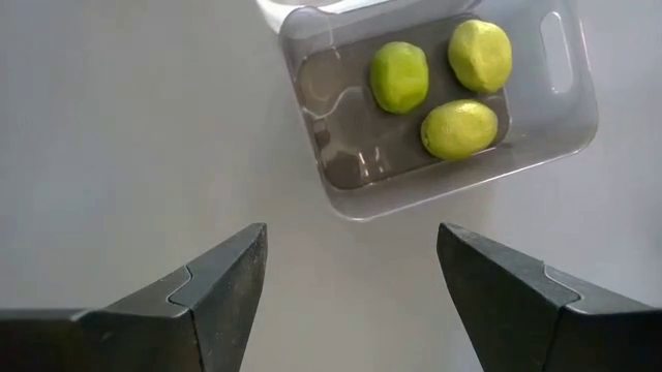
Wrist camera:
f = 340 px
1. Estimate the distance between the fingertips and the dark grey basket at (538, 135). Answer in centimeters.
22.7
